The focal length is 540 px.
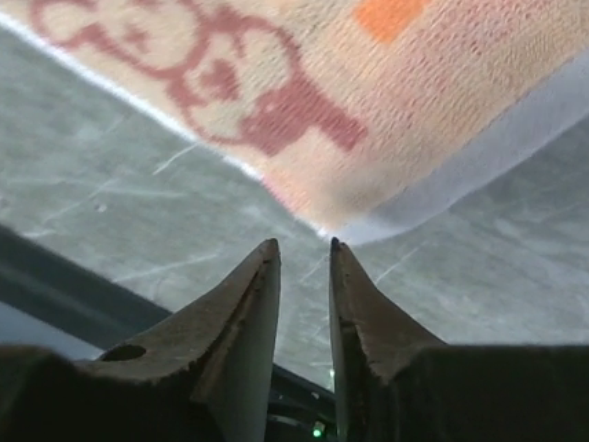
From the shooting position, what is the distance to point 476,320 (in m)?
0.22

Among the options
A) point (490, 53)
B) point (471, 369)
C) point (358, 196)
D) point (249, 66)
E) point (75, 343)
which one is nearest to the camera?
point (471, 369)

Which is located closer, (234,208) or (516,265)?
(516,265)

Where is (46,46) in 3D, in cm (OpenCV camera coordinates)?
(-7.8, -5.5, 17.0)

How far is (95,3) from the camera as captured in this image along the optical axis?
0.15m

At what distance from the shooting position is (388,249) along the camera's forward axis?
0.20 meters

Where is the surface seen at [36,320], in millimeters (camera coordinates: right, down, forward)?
(-182, 70, 396)

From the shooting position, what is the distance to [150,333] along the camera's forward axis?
8.8 centimetres

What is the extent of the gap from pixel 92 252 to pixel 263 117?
161 millimetres

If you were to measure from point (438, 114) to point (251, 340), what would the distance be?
0.07 m

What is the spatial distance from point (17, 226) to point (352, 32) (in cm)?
23.0

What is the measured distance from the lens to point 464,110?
13.2cm

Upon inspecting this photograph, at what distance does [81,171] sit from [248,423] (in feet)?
0.49

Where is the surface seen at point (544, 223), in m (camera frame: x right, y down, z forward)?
(0.076, 0.001, 0.161)

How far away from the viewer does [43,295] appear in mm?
347

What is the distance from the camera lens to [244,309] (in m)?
0.10

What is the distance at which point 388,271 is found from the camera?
209 millimetres

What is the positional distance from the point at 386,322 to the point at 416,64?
6.7 centimetres

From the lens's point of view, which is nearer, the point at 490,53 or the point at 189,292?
the point at 490,53

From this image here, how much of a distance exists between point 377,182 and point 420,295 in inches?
2.82

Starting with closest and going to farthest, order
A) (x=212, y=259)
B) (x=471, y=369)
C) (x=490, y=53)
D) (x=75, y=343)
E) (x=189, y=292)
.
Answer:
(x=471, y=369)
(x=490, y=53)
(x=212, y=259)
(x=189, y=292)
(x=75, y=343)

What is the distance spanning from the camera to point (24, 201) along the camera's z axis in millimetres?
261

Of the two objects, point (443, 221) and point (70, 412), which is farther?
point (443, 221)
